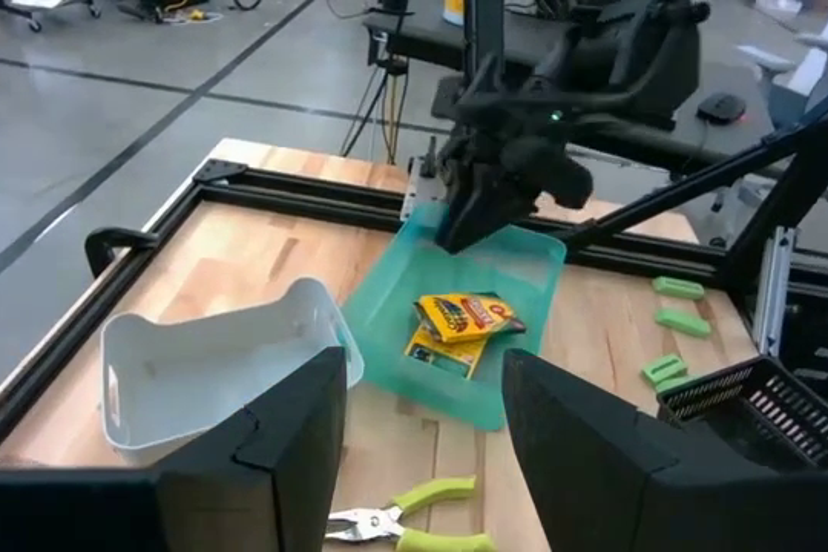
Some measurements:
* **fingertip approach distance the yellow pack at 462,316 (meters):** 0.39
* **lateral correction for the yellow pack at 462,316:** right
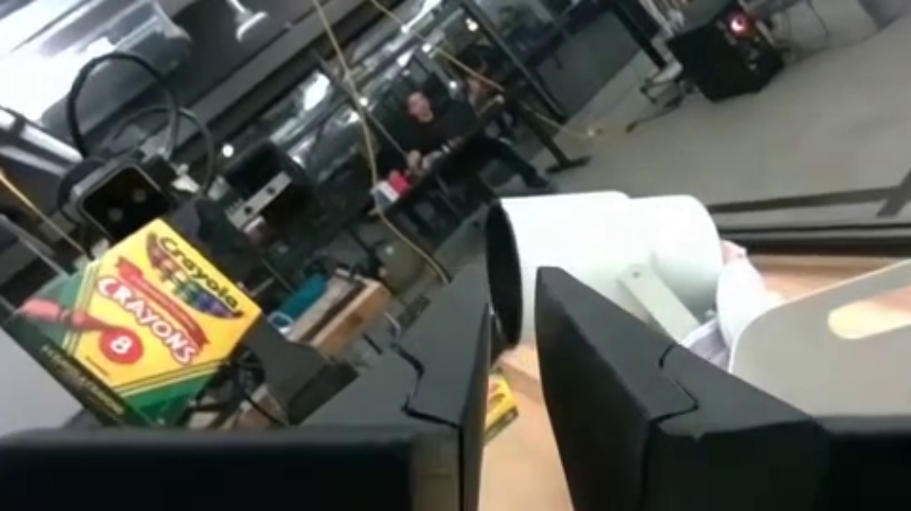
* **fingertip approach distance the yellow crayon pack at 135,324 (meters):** 0.13
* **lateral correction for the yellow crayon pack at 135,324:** left
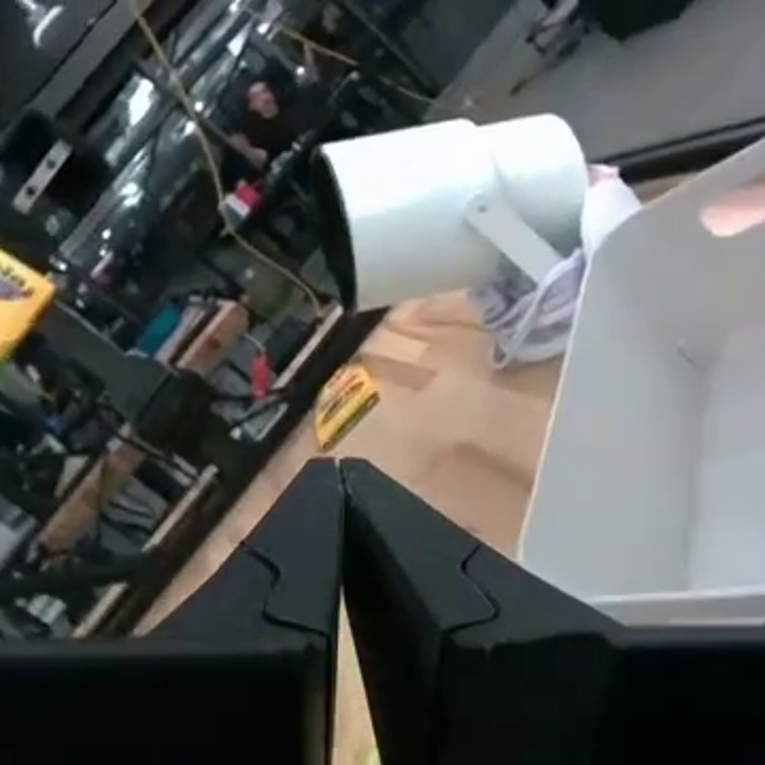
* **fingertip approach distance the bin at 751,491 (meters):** 0.14
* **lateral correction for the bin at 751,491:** right
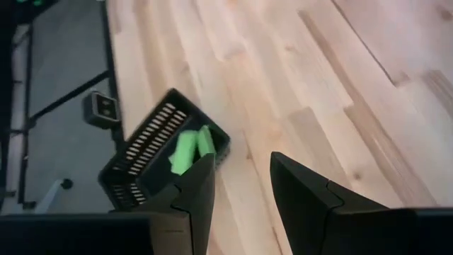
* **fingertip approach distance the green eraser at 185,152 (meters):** 0.17
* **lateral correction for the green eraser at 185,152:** left
